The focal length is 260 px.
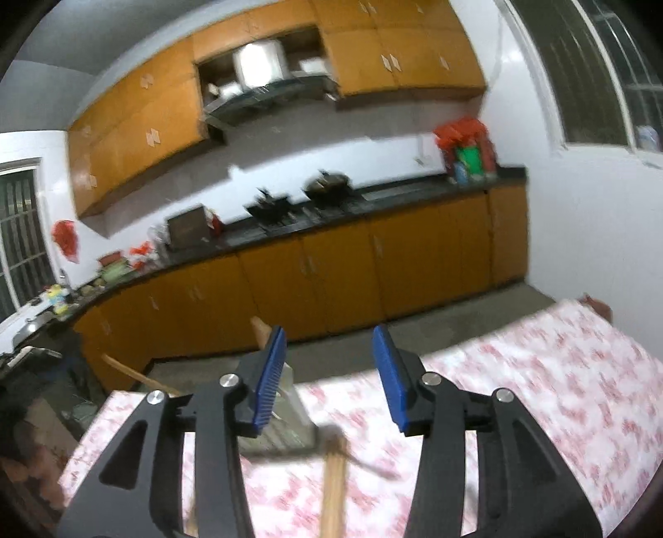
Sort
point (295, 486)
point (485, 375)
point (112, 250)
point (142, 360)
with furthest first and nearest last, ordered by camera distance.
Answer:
point (112, 250) > point (142, 360) > point (485, 375) > point (295, 486)

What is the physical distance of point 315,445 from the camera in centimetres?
30.1

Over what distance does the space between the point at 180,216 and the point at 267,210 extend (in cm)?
92.6

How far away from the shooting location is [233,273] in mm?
1453

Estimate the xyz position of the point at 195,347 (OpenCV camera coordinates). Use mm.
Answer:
(-989, 568, 1635)

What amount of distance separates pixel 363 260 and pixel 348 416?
44.94 inches

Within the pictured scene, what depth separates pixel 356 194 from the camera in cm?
186.6

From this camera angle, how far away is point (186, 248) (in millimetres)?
1831

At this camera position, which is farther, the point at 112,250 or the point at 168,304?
the point at 112,250

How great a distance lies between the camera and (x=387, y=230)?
1392 mm

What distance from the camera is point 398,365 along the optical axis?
3.12 inches

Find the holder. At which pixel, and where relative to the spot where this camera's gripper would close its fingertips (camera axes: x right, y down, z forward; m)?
(290, 418), offset (-0.048, 0.141, 0.136)

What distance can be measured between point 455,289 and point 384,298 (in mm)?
493

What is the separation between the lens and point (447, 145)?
5.277ft

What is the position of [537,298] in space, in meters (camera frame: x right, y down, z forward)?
(1.437, 0.197, 1.320)

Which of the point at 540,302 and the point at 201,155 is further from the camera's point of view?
the point at 201,155

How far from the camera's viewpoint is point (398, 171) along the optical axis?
5.977ft

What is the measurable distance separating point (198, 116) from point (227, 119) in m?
0.225
